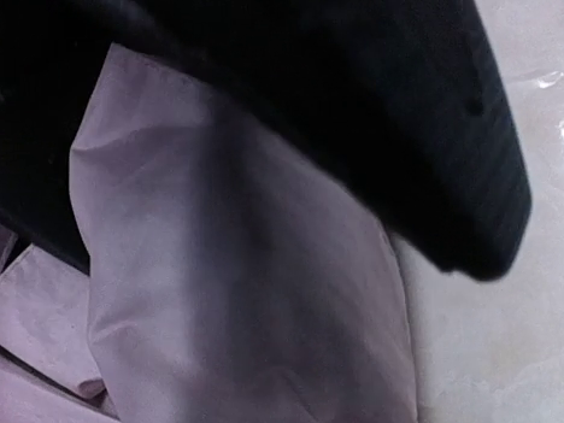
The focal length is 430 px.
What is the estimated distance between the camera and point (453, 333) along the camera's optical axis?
3.98 inches

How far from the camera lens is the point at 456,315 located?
0.102m

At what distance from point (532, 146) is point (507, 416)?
74 mm

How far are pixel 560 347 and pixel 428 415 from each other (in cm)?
3.8

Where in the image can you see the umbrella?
(250, 341)

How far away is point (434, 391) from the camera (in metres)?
0.098

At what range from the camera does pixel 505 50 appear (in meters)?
0.119

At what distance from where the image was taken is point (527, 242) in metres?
0.099

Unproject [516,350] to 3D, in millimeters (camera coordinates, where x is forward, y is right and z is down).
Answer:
(92, 59, 34)

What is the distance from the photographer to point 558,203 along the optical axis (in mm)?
98

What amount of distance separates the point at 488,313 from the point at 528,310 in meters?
0.011

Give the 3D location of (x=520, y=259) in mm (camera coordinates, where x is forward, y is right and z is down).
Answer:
(99, 62, 12)

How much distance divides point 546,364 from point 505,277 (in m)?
0.025

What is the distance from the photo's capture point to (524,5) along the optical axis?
4.74 inches

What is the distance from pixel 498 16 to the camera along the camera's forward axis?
124 millimetres
